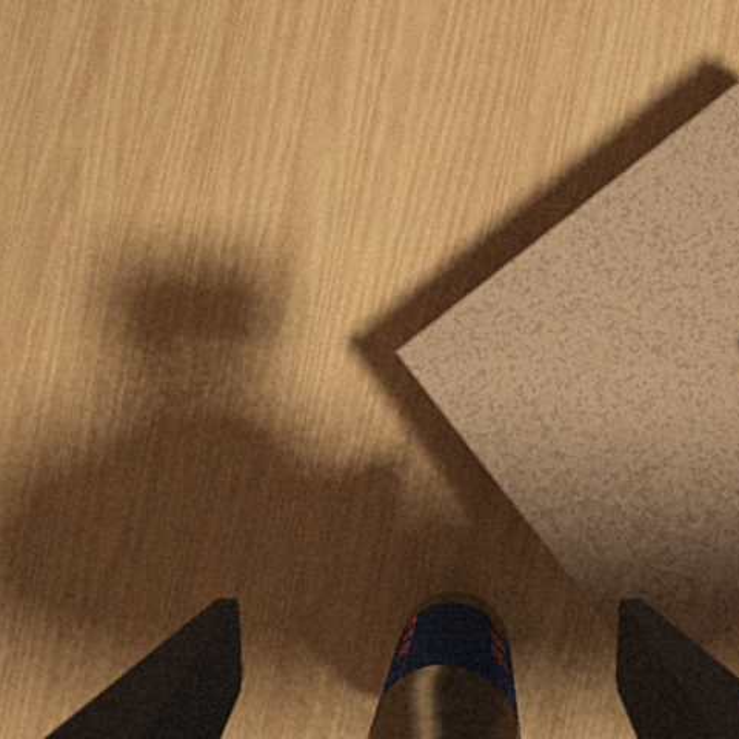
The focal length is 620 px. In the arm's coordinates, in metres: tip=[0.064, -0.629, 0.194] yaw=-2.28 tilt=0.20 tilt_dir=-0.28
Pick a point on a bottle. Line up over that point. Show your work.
Bottle: at (450, 675)
Spot straight below the gripper: (460, 489)
Error right in the picture ≈ -0.001 m
Error up in the picture ≈ -0.045 m
Picture right, in the arm's axes = (cos(yaw), sin(yaw)) = (cos(-2.28), sin(-2.28)) = (-0.651, -0.759)
Picture up, in the arm's axes = (-sin(yaw), cos(yaw)) = (0.759, -0.651)
Move = error right · picture right + error up · picture up = -0.001 · (-0.651, -0.759) + (-0.045) · (0.759, -0.651) = (-0.034, 0.030) m
New position = tip + move = (0.064, -0.629) + (-0.034, 0.030) = (0.030, -0.599) m
Distance to move = √((-0.034)² + 0.030²) = 0.045 m
Lined up already (within 0.02 m)? 0.045 ≥ 0.02, so no
